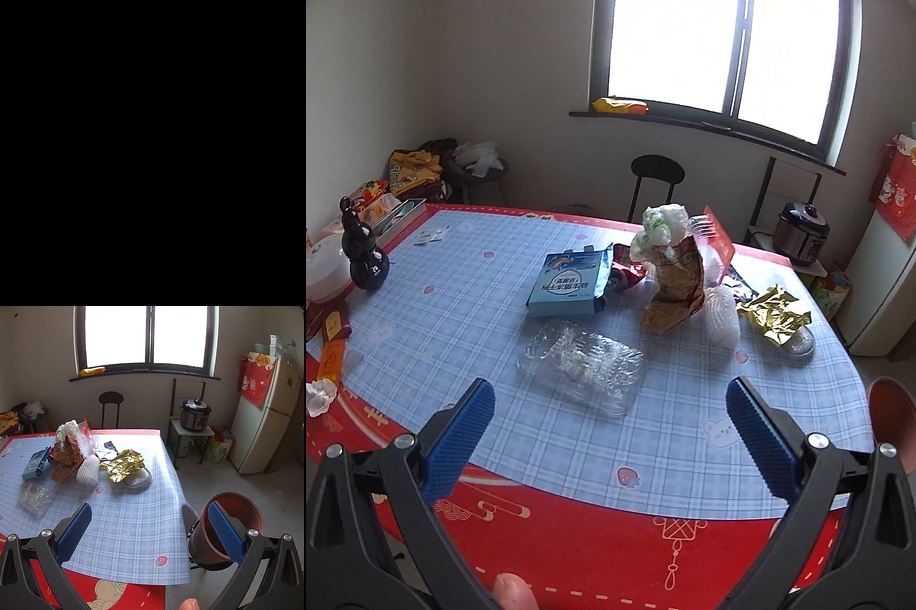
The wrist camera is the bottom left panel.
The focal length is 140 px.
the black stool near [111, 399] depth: 117.9 cm
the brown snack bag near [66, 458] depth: 42.5 cm
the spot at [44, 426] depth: 126.4 cm
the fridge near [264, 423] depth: 101.4 cm
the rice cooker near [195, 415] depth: 116.7 cm
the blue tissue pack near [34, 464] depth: 43.8 cm
